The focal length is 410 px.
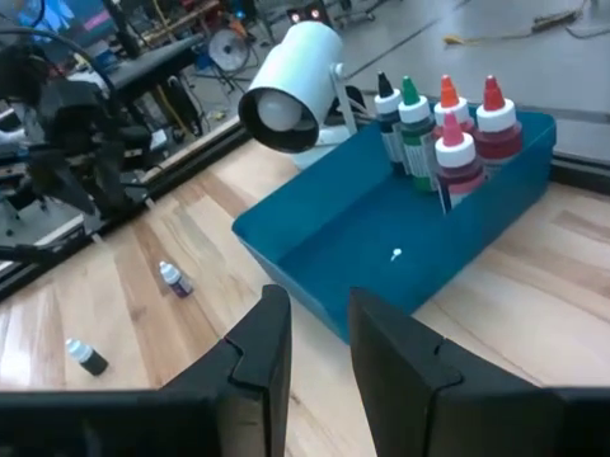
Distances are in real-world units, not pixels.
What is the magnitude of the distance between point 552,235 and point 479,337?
0.113 metres

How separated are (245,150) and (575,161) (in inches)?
20.28

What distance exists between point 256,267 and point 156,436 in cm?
42.6

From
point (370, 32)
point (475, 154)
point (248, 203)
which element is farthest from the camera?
point (370, 32)

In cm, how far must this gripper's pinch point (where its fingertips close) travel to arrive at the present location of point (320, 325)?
25.7

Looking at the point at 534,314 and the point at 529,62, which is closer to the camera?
the point at 534,314

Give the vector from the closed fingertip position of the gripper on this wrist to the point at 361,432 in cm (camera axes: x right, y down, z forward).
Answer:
(3.3, 11.5, 16.3)

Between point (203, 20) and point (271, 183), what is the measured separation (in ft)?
14.666

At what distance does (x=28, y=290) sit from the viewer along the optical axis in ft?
2.122

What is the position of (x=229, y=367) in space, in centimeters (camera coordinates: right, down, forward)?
(-1.2, 2.2, 6.4)

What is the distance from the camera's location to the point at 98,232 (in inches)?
27.12

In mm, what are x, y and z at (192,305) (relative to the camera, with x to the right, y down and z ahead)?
(-125, 85, 448)

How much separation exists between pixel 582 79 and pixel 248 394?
265.2 centimetres

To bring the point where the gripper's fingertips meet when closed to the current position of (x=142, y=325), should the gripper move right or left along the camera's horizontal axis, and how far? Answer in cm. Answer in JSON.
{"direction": "left", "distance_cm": 18.7}

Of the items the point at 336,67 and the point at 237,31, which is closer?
the point at 336,67

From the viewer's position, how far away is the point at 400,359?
0.071 metres

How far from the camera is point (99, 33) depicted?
1.064 meters

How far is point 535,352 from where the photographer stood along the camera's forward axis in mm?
274

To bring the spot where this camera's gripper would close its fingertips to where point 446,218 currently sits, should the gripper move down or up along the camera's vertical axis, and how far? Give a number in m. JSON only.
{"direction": "up", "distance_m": 0.026}

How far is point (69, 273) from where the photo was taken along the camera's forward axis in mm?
635

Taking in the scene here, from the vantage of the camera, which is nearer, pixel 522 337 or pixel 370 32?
pixel 522 337

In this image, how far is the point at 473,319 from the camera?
309 mm

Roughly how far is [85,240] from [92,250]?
37 millimetres

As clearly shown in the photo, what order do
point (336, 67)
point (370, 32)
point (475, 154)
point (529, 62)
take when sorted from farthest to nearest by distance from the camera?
point (370, 32)
point (529, 62)
point (336, 67)
point (475, 154)

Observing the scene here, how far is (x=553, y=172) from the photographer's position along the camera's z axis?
0.381 meters

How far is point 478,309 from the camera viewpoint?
12.37 inches

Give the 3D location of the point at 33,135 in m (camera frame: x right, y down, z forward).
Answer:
(-0.300, -0.103, 0.436)
